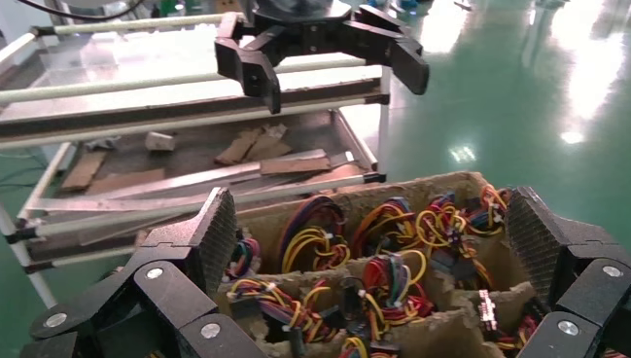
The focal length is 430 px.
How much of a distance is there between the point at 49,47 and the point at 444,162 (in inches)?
70.61

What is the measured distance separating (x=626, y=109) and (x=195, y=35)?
9.005ft

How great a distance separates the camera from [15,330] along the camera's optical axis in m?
1.402

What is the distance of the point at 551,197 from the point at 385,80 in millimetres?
1290

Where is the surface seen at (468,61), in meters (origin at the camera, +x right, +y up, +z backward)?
(1.280, 0.982, -3.465)

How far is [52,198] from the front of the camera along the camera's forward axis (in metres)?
1.364

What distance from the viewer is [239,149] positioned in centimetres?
159.4

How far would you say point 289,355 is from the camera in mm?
352

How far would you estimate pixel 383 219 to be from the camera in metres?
0.465

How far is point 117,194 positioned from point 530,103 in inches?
101.43

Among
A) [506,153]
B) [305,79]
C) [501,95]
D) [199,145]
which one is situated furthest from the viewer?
[501,95]

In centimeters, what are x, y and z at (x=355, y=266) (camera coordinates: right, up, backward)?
(3.8, -8.2, -39.8)

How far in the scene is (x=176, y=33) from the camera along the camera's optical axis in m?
1.449

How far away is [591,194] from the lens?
6.409ft

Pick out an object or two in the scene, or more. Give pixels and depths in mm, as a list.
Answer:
- metal rack (170, 123): 1064 mm

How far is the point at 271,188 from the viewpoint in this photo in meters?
1.387

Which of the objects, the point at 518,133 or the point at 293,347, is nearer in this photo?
the point at 293,347

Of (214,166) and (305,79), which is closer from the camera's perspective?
(305,79)
